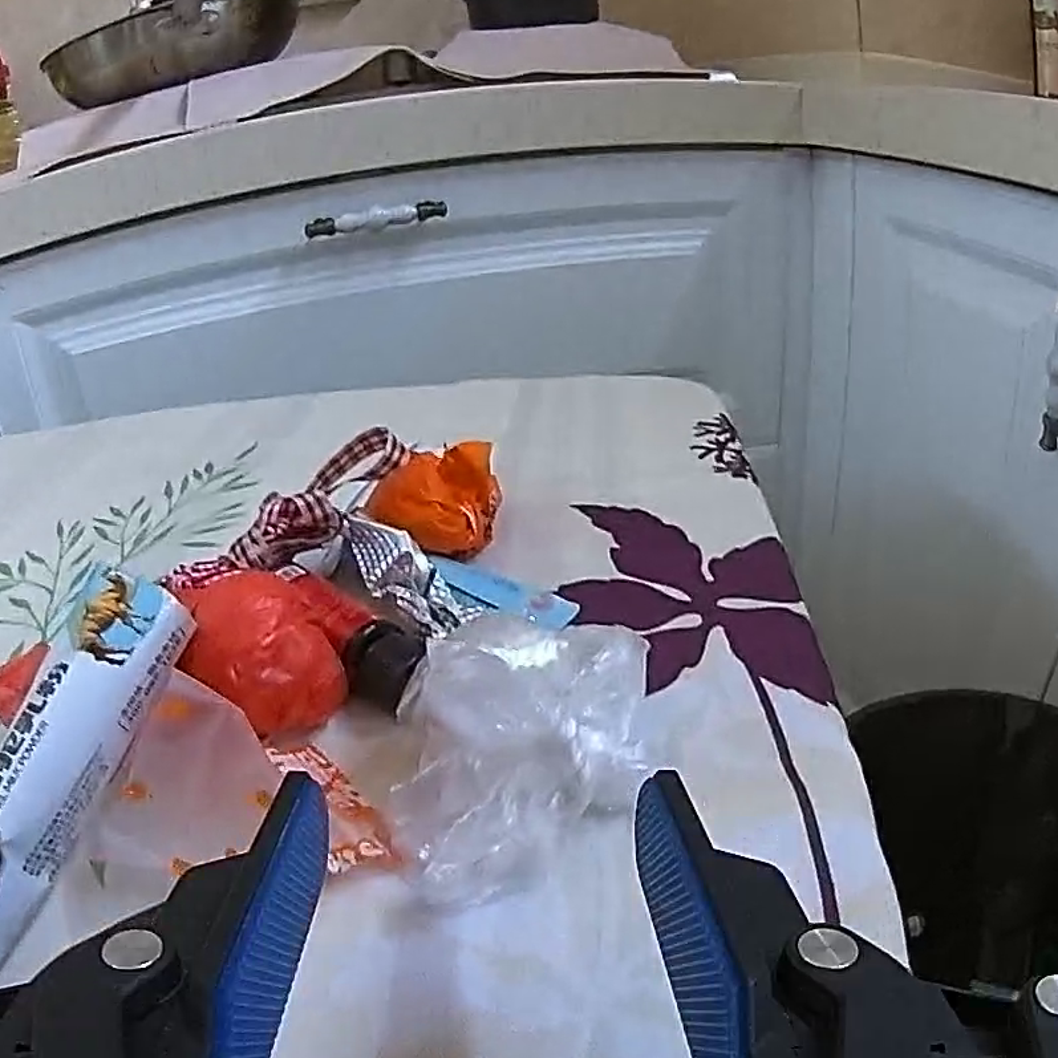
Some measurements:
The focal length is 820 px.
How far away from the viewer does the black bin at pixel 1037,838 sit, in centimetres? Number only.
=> 43.0
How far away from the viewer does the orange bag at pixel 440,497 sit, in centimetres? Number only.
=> 27.2
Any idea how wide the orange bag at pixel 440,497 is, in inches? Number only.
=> 1.8
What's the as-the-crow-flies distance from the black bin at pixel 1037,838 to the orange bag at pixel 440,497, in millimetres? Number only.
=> 453
